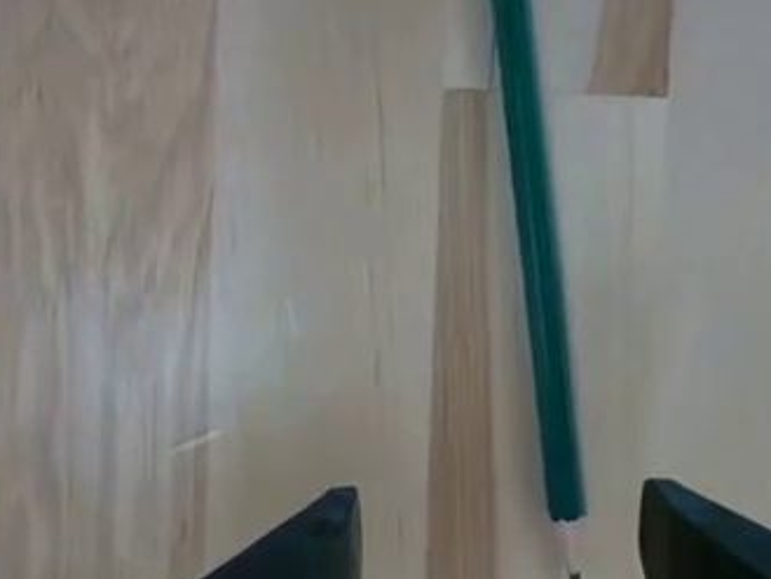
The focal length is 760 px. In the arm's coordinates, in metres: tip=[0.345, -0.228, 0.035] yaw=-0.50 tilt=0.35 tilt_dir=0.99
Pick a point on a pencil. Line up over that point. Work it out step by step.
Pencil: at (572, 484)
Spot straight below the gripper: (473, 485)
Gap right in the image ≈ 0.019 m
Gap up in the image ≈ 0.000 m
Image right, in the arm's axes = (cos(yaw), sin(yaw)) = (cos(-0.50), sin(-0.50)) = (0.878, -0.479)
Image up, in the arm's axes = (-sin(yaw), cos(yaw)) = (0.479, 0.878)
Move = gap right * image right + gap up * image up = 0.019 * (0.878, -0.479) + 0.000 * (0.479, 0.878) = (0.017, -0.009) m
Target = tip + move = (0.345, -0.228) + (0.017, -0.009) = (0.362, -0.237) m
Length of the move = sqrt(0.017^2 + (-0.009)^2) = 0.019 m
Lined up already (within 0.02 m)? 0.019 < 0.02, so yes
